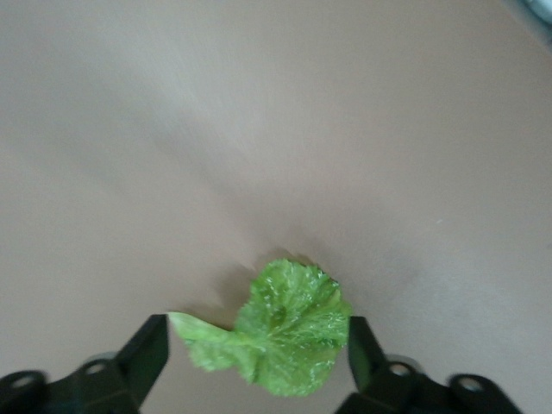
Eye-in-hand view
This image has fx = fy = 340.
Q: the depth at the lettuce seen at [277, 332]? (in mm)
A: 302 mm
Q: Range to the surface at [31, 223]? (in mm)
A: 297 mm
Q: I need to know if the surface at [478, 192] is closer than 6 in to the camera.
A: no
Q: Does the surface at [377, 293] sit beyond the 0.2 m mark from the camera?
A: yes
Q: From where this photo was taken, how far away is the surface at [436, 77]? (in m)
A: 0.288 m
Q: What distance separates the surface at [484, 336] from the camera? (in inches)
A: 12.3 in
